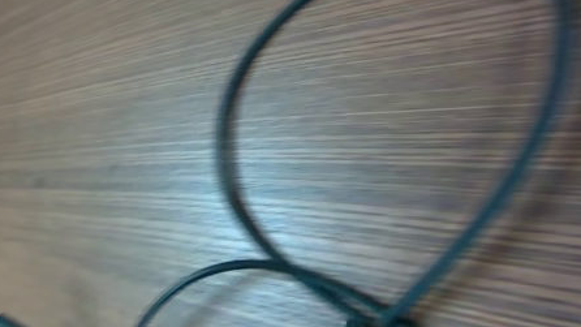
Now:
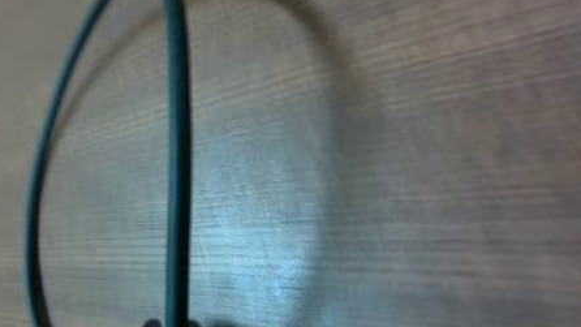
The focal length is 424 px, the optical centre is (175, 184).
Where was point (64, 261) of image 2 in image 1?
[258, 156]
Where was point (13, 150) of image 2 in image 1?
[184, 63]
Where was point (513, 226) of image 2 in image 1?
out of view
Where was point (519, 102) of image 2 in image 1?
out of view
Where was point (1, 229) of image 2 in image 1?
[170, 130]
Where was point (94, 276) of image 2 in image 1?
[297, 169]
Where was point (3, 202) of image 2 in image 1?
[170, 107]
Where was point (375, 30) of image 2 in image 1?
out of view
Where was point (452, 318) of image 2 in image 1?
out of view
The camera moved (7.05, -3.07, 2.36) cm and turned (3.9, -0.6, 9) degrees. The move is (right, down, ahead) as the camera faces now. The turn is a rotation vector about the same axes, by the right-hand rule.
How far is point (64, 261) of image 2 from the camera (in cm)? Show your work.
Same point in image 1: (258, 156)
Lens distortion: small
Without the rotation = (258, 156) rotated by (-3.9, 0.6, -9) degrees = (259, 172)
Parallax in x = 259 - 64 = 195 px
Pixels from centre = 259 - 175 = 84 px
Depth = (focal length * move right - pixels from centre * move ahead) / parallax = (424 * 7.05 - 84 * 2.36) / 195 = (2989.2 - 198.24) / 195 = 2790.96 / 195 = 14.3 cm
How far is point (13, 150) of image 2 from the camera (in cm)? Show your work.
Same point in image 1: (184, 63)
Lens distortion: small
Without the rotation = (184, 63) rotated by (-3.9, 0.6, -9) degrees = (172, 93)
Parallax in x = 172 - 13 = 159 px
Pixels from centre = 172 - 175 = -3 px
Depth = (focal length * move right - pixels from centre * move ahead) / parallax = (424 * 7.05 - (-3) * 2.36) / 159 = (2989.2 - (-7.08)) / 159 = 2996.28 / 159 = 18.8 cm
